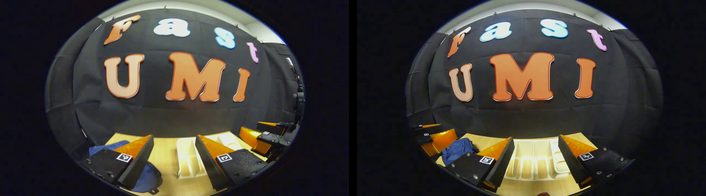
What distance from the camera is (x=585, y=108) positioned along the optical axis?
52.9cm

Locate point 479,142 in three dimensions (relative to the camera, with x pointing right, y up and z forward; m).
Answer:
(-0.434, -0.396, 0.539)

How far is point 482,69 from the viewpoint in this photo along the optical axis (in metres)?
0.440

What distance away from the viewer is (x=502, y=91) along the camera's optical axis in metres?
0.471

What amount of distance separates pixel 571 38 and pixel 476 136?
1.111 metres

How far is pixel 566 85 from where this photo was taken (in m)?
0.484

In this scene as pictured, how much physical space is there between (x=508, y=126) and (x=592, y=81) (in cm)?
65.3

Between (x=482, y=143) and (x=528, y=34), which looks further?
(x=482, y=143)

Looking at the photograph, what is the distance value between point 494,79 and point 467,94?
24.9 cm

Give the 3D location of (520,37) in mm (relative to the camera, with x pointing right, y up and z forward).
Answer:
(-70, 417, 389)

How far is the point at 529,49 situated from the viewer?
1.334 ft

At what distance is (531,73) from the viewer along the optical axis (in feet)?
1.462

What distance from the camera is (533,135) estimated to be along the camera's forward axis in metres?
0.569

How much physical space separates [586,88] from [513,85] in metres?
0.456

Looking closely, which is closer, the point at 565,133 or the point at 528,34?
the point at 528,34

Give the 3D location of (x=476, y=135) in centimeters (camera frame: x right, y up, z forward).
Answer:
(-50.1, -35.9, 60.7)

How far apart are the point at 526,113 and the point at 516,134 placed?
20.5 centimetres

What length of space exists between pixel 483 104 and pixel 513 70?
306 mm

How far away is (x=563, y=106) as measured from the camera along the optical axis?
0.515 m

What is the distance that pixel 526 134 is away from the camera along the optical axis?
0.562 meters
